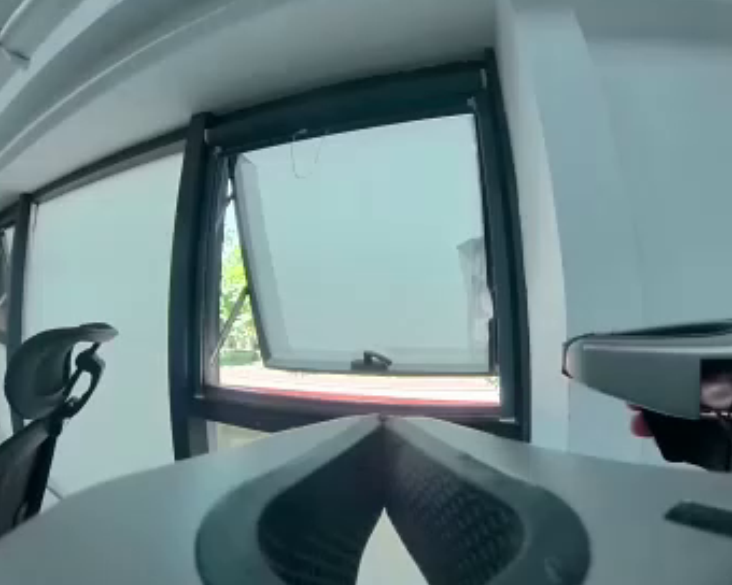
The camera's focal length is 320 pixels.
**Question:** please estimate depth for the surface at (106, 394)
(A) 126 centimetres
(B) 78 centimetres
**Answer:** (A) 126 centimetres

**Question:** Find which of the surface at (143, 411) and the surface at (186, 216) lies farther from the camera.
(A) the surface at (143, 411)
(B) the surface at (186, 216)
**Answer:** (A) the surface at (143, 411)

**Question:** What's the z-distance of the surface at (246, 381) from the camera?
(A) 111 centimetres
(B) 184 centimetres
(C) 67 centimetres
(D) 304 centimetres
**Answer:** (A) 111 centimetres

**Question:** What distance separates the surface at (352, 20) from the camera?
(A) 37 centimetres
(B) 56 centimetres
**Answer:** (B) 56 centimetres

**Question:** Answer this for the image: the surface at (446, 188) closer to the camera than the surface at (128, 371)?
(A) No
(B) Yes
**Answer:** (B) Yes

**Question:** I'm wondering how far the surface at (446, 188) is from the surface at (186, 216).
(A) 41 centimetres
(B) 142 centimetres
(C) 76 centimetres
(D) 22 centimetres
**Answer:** (C) 76 centimetres

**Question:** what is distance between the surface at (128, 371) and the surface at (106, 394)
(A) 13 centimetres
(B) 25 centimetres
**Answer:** (B) 25 centimetres

